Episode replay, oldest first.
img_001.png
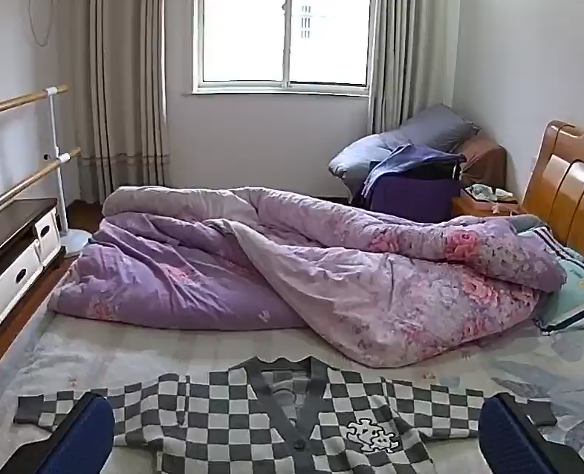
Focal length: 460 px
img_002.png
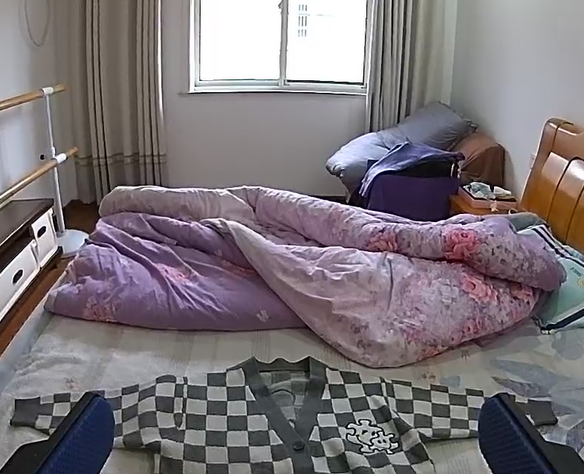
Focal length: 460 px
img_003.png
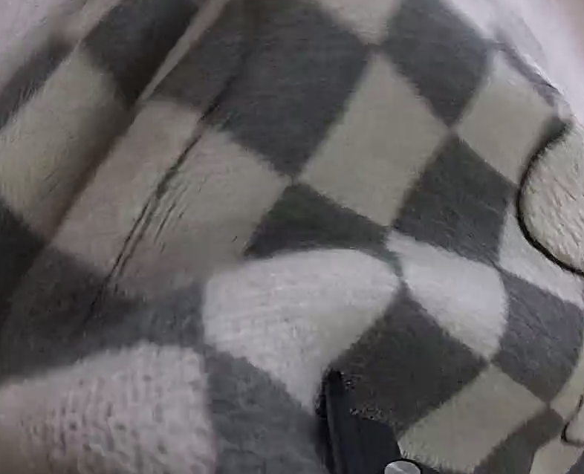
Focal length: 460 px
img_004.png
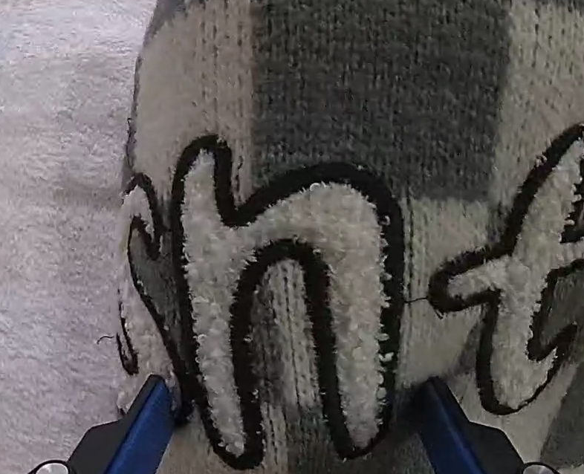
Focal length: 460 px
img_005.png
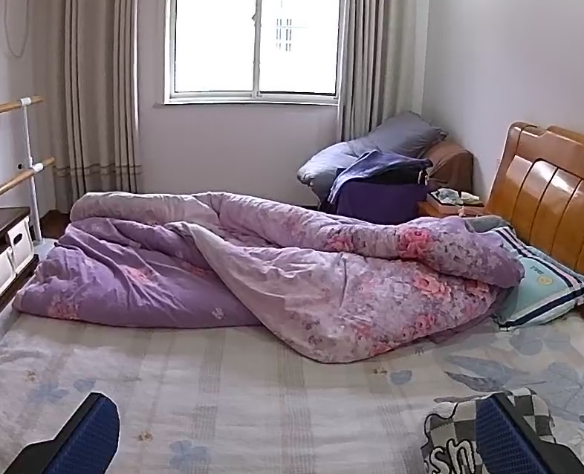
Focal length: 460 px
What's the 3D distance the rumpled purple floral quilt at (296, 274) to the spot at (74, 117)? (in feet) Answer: about 9.4 feet
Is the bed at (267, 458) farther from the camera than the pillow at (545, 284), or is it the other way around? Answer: the pillow
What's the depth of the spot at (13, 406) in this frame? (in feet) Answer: about 2.9 feet
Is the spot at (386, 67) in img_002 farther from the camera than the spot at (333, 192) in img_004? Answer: yes
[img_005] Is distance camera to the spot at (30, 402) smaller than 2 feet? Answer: no
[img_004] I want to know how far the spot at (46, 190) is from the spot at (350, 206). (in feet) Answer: about 0.5 feet
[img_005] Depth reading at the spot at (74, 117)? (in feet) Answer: about 10.9 feet
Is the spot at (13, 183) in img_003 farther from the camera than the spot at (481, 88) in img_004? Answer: yes
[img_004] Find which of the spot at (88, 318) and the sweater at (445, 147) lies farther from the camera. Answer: the spot at (88, 318)
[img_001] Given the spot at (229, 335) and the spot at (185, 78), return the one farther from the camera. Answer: the spot at (185, 78)
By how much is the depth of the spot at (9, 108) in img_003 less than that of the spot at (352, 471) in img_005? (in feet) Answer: 2.3 feet
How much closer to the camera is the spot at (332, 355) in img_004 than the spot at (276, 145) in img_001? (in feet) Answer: 11.4 feet
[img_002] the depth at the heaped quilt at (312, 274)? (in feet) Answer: about 4.3 feet
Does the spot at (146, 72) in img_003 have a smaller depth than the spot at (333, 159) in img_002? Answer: yes
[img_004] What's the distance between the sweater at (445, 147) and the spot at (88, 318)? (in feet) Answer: about 0.5 feet
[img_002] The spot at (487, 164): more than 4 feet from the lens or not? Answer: yes
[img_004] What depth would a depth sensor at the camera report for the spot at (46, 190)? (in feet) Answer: about 0.6 feet
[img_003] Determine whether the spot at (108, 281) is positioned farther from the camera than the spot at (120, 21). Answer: no
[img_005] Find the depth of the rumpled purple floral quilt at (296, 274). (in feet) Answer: about 4.5 feet
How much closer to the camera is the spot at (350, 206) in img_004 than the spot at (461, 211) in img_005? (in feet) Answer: 7.6 feet
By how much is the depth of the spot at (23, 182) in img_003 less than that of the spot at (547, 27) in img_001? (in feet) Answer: 6.2 feet
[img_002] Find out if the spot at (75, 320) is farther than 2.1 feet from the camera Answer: yes
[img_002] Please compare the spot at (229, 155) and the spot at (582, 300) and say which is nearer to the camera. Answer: the spot at (582, 300)
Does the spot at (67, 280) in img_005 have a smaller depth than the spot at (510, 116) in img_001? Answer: yes
